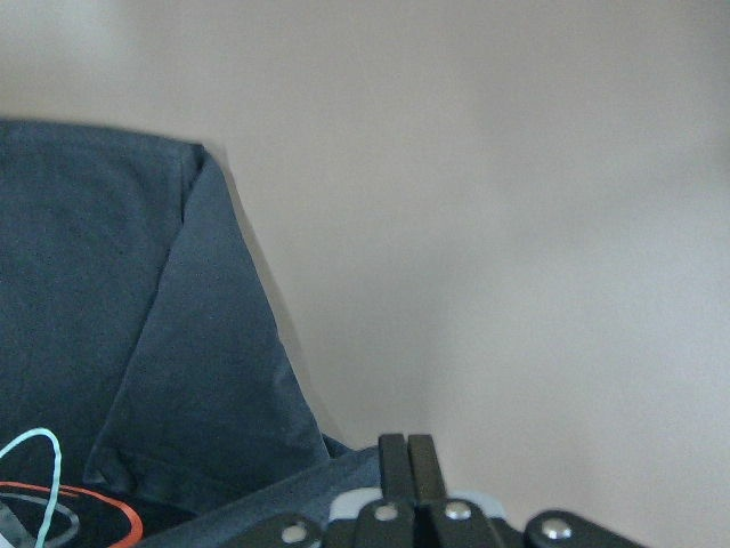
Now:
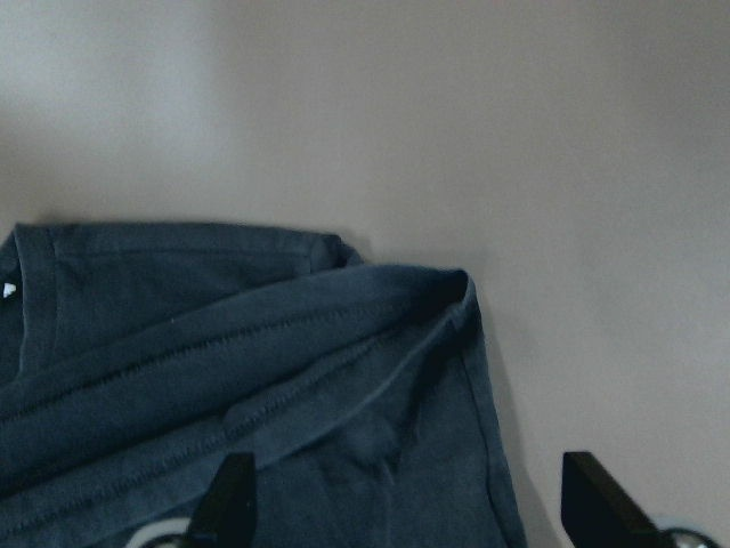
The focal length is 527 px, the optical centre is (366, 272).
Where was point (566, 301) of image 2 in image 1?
[352, 191]
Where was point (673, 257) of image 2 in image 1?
[423, 171]
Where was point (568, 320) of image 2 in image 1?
[352, 203]
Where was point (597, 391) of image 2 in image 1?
[361, 247]
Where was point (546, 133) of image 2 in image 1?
[357, 78]
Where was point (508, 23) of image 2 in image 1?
out of view
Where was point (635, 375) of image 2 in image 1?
[385, 239]
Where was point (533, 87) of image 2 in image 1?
[353, 44]
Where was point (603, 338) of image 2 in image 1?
[371, 216]
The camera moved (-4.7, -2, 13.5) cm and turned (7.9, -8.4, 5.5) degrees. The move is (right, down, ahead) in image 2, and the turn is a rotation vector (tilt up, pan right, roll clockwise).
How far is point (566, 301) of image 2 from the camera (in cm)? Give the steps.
In image 1: (352, 191)
Lens distortion: small
Without the rotation = (352, 191) rotated by (-7.9, 8.4, -5.5) degrees = (425, 262)
Parallax in x = 425 - 566 = -141 px
Pixels from centre = 425 - 366 = 59 px
Depth = (focal length * move right - pixels from centre * move ahead) / parallax = (527 * (-4.7) - 59 * 13.5) / (-141) = (-2476.9 - 796.5) / (-141) = -3273.4 / (-141) = 23.2 cm
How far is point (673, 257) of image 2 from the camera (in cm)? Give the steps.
In image 1: (423, 171)
Lens distortion: small
Without the rotation = (423, 171) rotated by (-7.9, 8.4, -5.5) degrees = (495, 235)
Parallax in x = 495 - 673 = -178 px
Pixels from centre = 495 - 366 = 129 px
Depth = (focal length * move right - pixels from centre * move ahead) / parallax = (527 * (-4.7) - 129 * 13.5) / (-178) = (-2476.9 - 1741.5) / (-178) = -4218.4 / (-178) = 23.7 cm
